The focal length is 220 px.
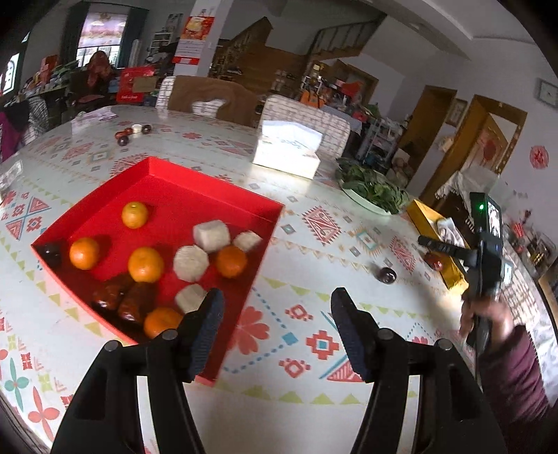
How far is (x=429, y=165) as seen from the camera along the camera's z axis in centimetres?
234.6

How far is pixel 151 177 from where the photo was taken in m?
0.29

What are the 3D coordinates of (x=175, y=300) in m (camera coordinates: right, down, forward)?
(-0.085, 0.054, 0.159)

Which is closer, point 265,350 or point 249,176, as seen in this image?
point 265,350

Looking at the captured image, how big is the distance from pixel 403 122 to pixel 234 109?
145.40 inches

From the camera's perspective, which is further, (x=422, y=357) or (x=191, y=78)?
(x=191, y=78)

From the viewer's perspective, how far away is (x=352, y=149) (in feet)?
12.01

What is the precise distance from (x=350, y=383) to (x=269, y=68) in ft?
13.61

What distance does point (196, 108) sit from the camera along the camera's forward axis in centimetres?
75.7

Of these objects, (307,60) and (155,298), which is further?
(307,60)

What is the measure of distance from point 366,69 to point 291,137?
4700 mm

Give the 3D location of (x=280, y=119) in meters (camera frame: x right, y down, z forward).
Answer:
(0.009, -0.494, 0.827)

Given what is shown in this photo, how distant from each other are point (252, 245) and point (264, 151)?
0.845 ft

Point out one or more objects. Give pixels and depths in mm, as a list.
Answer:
- red tray [223, 188]: 288 mm
- red fruit [433, 261]: 361 mm
- yellow box [426, 222]: 459 mm
- tissue box [288, 148]: 416 mm
- dark fruit [388, 275]: 277 mm

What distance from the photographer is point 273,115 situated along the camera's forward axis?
0.81m

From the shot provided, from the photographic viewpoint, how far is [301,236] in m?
0.31

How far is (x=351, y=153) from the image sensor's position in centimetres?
370.4

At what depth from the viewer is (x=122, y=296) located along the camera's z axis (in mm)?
135
